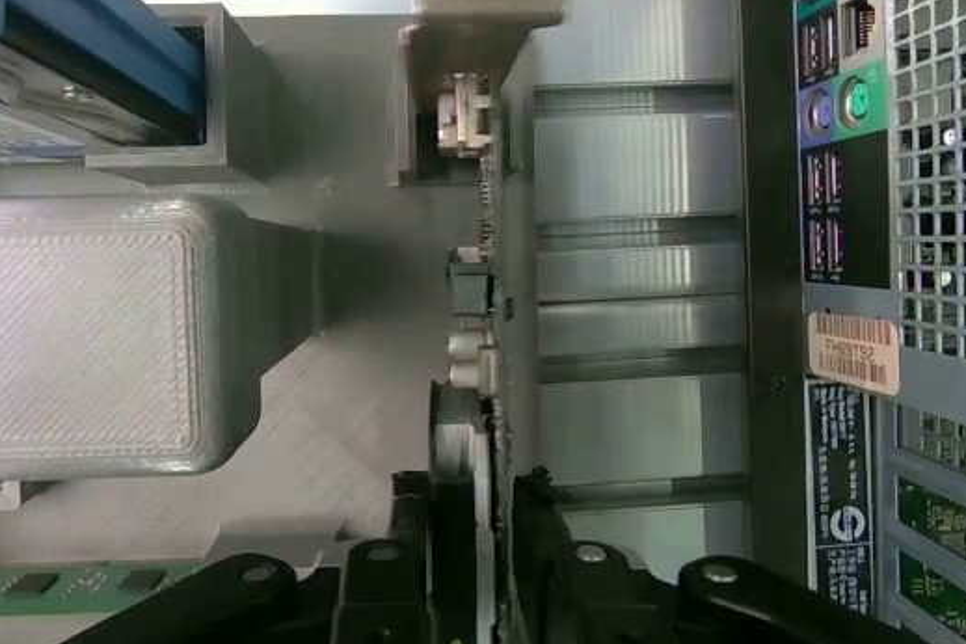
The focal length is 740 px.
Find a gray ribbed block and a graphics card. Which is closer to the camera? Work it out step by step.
Gray ribbed block: at (92, 339), depth: about 7.1 cm
Graphics card: at (475, 440), depth: about 13.6 cm
Compare the depths: 7.1 < 13.6
Closer: gray ribbed block
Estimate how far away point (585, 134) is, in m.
0.219
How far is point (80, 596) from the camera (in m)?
0.193
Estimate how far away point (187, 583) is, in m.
0.093
